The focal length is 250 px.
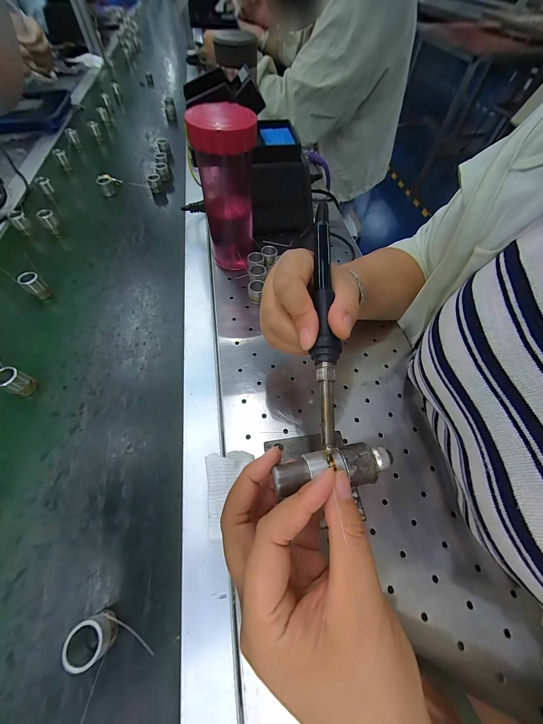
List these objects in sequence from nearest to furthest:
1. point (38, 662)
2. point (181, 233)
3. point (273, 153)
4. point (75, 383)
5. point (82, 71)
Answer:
point (38, 662)
point (75, 383)
point (273, 153)
point (181, 233)
point (82, 71)

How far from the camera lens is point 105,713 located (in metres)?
0.171

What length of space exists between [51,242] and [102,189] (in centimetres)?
16.1

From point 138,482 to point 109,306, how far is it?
23.9cm

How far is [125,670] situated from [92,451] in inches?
6.57

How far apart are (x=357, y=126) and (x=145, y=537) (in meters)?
0.998

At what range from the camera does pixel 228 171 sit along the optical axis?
0.337 meters

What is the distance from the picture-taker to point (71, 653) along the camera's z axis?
0.549 ft

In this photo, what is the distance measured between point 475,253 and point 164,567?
0.348 meters

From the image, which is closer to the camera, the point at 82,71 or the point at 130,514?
the point at 130,514

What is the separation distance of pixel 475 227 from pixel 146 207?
535mm

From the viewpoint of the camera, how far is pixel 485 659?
186mm

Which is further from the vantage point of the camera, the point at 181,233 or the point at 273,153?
the point at 181,233

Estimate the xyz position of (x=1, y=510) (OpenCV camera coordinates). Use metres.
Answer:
(-0.242, 0.133, 0.226)

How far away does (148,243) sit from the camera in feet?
1.413

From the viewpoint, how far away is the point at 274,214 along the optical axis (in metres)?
0.408

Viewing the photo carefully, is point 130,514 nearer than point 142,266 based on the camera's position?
Yes

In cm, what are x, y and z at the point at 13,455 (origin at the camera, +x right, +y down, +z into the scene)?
(-25.6, 9.2, 25.0)

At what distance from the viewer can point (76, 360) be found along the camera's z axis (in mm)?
302

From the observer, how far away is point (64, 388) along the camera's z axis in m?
0.284

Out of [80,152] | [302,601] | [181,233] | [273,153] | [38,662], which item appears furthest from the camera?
[80,152]

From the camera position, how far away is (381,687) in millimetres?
104

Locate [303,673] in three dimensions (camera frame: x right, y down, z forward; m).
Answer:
(0.013, 0.131, 0.106)
